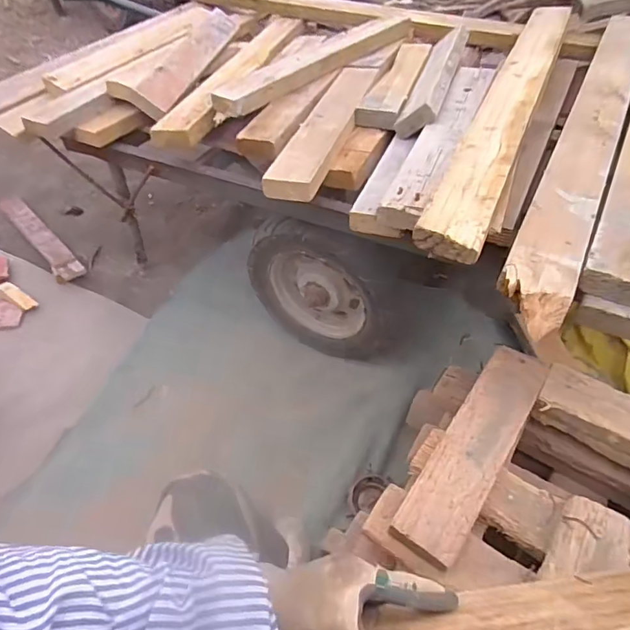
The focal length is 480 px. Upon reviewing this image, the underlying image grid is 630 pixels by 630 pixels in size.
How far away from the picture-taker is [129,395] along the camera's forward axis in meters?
1.230

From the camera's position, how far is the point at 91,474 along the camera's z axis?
112.1 centimetres

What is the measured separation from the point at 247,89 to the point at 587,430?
2.944 ft

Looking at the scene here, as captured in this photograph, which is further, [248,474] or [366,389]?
[366,389]

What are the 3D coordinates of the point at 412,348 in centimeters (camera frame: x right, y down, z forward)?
(24.1, 8.4, 119.0)

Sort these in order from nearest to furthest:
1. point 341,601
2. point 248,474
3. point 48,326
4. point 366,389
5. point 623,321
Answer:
1. point 341,601
2. point 623,321
3. point 248,474
4. point 366,389
5. point 48,326

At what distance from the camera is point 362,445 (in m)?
1.097

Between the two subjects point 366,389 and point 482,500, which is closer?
point 482,500

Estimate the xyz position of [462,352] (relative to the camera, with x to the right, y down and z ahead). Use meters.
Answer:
(0.378, 0.097, 1.244)

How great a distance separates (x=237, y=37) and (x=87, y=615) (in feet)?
5.329

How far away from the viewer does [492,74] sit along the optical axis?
1.046 metres

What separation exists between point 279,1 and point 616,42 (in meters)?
0.983

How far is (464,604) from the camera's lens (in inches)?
16.60

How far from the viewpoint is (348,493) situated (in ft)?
3.281

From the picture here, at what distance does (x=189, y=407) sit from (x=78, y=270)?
57.1cm

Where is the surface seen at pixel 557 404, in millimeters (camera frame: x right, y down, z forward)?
(370, 137, 740)

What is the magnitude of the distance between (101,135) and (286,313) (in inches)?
24.10

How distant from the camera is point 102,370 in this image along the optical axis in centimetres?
128.5

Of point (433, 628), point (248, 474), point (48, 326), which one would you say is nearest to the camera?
point (433, 628)

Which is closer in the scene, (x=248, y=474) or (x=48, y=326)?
(x=248, y=474)

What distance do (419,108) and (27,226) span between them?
4.210 feet

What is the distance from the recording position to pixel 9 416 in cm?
118.8

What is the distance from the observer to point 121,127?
3.718ft
